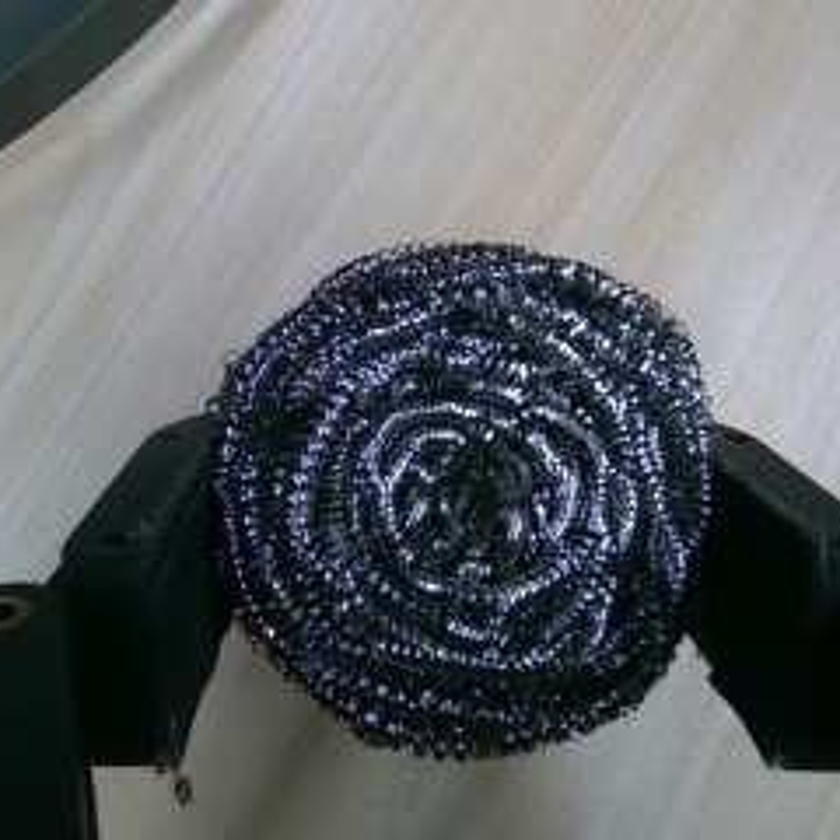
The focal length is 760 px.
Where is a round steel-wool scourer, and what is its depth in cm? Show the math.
Location: (463, 481)
Edge pixels: (463, 246), (463, 757)
Apparent span = 757 − 246 = 511 px
Actual span ≈ 5.5 cm
Distance = focal length × actual span / apparent span = 760 × 5.5 / 511 = 8.2 cm
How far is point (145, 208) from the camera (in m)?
0.143
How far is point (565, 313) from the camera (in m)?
0.082
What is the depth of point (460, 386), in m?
0.081
